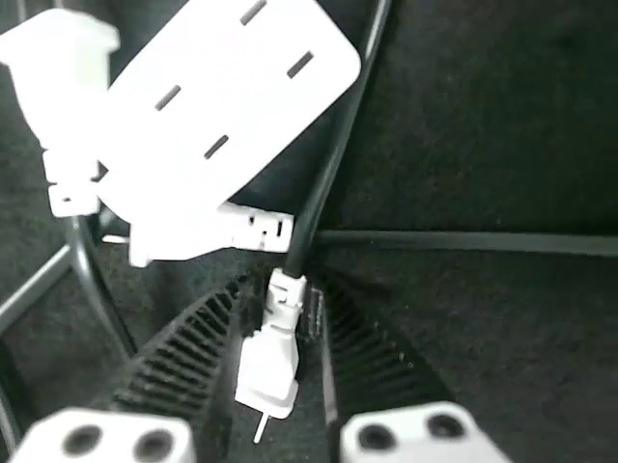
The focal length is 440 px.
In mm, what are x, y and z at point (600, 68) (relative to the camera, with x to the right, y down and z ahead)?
(63, -33, 93)

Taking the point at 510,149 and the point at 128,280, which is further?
the point at 128,280

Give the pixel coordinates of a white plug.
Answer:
[270, 362]

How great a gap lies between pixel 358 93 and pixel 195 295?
0.071 m

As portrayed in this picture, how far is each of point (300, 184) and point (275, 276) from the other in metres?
0.026

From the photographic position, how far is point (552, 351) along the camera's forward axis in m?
0.120

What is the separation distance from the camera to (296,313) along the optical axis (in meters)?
0.121

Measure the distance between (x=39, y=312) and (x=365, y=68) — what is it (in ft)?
0.382

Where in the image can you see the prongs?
(261, 424)

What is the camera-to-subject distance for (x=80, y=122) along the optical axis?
98 mm

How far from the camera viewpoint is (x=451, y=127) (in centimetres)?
10.2

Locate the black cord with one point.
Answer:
(333, 164)

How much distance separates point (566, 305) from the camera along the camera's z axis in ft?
0.378

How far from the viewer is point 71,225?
11.4cm

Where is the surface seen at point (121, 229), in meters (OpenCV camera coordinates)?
(-0.049, 0.001, 0.120)

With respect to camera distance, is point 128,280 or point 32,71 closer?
point 32,71

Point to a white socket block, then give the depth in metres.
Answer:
(227, 96), 0.092 metres

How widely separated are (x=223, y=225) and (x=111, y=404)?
4.6 centimetres

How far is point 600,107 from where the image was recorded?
9.6 centimetres

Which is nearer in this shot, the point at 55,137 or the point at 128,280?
the point at 55,137

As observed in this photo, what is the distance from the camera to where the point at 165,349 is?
0.095 meters
